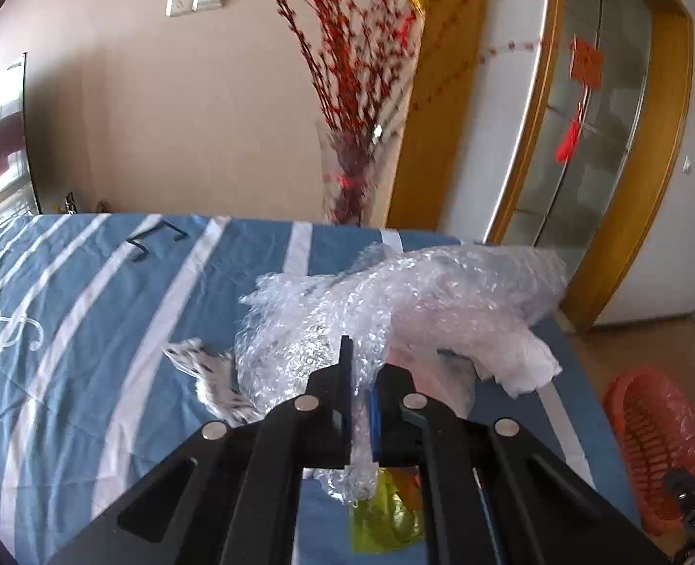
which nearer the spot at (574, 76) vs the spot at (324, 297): The spot at (324, 297)
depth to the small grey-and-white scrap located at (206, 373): 21.1 centimetres
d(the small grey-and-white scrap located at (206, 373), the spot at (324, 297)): 13.1 centimetres
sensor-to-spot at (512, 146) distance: 72.7 centimetres
